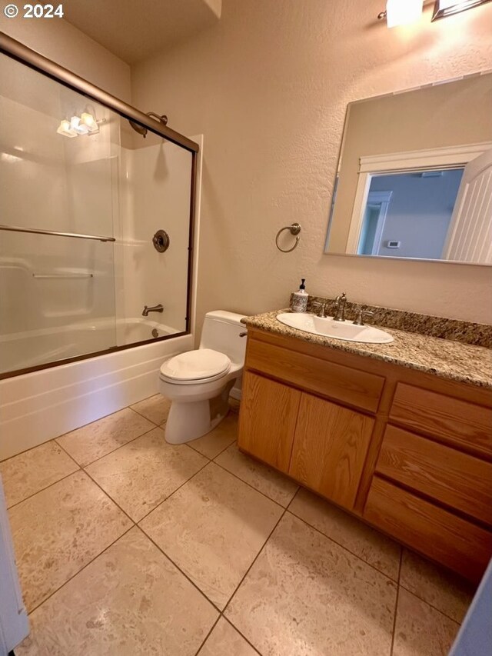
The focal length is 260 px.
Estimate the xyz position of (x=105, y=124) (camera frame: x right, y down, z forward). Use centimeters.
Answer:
(-102, -147, 188)

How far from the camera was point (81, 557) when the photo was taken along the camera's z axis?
2.99ft

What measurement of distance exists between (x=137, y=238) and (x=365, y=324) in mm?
1911

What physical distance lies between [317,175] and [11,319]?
2158mm

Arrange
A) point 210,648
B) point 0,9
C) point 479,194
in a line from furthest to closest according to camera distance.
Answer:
point 0,9, point 479,194, point 210,648

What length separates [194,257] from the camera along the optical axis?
79.2 inches

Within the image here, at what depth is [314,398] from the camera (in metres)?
1.07

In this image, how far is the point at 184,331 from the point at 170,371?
806mm

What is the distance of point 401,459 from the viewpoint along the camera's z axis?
91cm

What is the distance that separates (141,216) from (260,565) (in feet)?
7.75

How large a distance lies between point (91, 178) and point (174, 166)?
0.67m

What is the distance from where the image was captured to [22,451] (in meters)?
1.32

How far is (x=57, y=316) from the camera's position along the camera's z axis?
1.97 metres

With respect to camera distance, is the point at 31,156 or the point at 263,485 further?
the point at 31,156

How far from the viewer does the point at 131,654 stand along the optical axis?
27.8 inches

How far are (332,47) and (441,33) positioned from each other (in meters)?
0.48

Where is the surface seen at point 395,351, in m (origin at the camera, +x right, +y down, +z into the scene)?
(0.54, 0.08, 0.94)

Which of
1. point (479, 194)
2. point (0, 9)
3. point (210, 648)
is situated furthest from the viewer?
point (0, 9)

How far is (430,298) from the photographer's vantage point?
47.9 inches

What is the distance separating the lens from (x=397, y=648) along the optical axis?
771 mm

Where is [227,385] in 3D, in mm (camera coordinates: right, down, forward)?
(-120, 383, 1717)

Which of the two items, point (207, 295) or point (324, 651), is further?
point (207, 295)

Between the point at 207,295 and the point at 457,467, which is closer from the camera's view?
the point at 457,467
